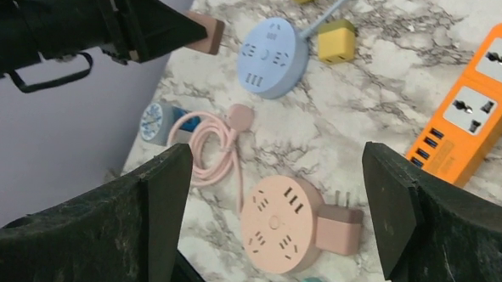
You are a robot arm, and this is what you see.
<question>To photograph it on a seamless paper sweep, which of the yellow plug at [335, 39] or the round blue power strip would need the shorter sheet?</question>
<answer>the yellow plug</answer>
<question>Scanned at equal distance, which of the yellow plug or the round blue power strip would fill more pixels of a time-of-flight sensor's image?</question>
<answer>the round blue power strip</answer>
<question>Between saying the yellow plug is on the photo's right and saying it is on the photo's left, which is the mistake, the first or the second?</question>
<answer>the second</answer>
